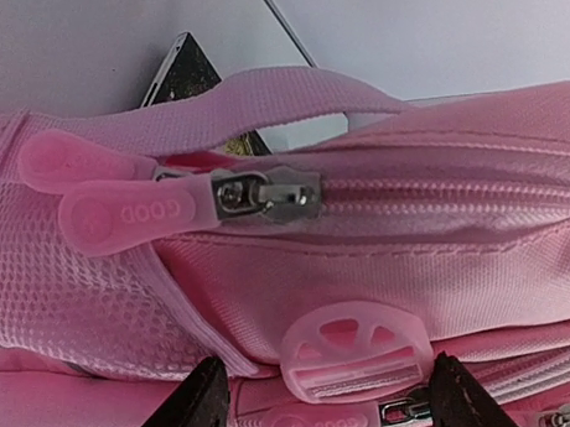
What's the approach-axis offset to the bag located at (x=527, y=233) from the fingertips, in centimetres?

0.7 cm

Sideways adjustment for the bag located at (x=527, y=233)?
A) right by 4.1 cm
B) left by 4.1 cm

A

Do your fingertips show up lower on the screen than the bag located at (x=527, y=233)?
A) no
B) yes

B

